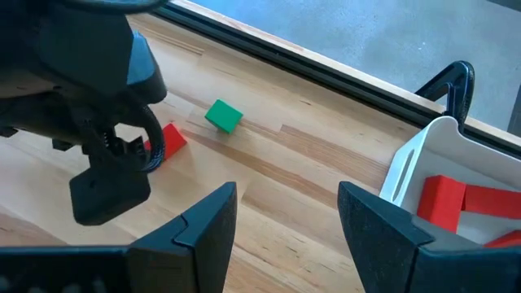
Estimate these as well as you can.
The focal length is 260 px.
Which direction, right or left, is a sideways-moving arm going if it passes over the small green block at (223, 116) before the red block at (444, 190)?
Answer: Right
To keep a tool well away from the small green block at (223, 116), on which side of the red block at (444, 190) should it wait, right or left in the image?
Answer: Right
